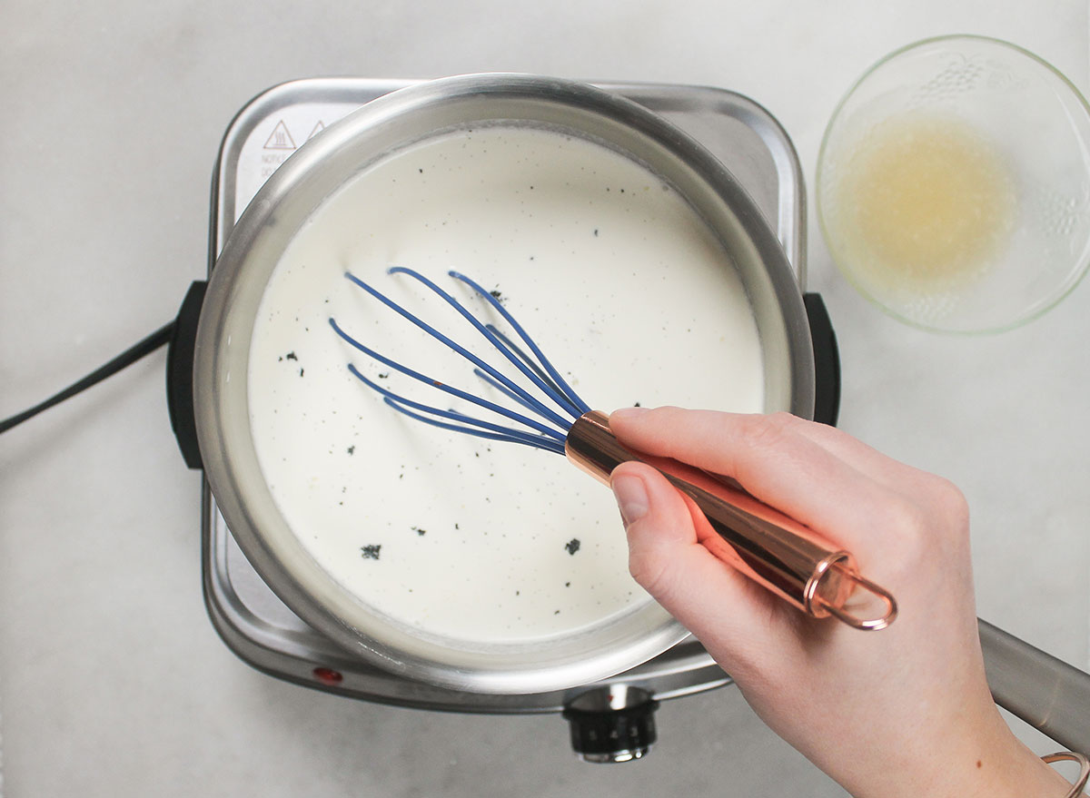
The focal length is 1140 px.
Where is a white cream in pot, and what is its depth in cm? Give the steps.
Position in the image: (576, 309)
Endpoints: (358, 596), (610, 152)
Apparent span = √((610 - 358)² + (596 - 152)²) = 511 px
Actual span ≈ 19.5 cm
Distance = focal length · actual span / apparent span = 1140 · 19.5 / 511 = 43.5 cm
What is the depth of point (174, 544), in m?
0.53
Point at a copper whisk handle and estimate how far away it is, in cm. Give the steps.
Position in the image: (748, 535)
Endpoints: (574, 427), (892, 619)
Apparent span = √((892 - 574)² + (619 - 427)²) = 371 px
Actual span ≈ 9.6 cm
Distance = focal length · actual span / apparent span = 1140 · 9.6 / 371 = 29.5 cm
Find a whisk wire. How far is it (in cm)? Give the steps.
Position in the image: (434, 384)
Endpoints: (329, 325), (562, 438)
Apparent span = √((562 - 329)² + (438 - 325)²) = 259 px
Actual span ≈ 9.3 cm
Distance = focal length · actual span / apparent span = 1140 · 9.3 / 259 = 40.9 cm
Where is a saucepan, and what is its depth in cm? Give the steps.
Position in the image: (284, 227)
Endpoints: (302, 615), (629, 101)
Apparent span = √((629 - 302)² + (615 - 101)²) = 609 px
Actual span ≈ 21.0 cm
Distance = focal length · actual span / apparent span = 1140 · 21.0 / 609 = 39.3 cm
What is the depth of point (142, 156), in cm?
52.7
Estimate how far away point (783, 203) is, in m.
0.46
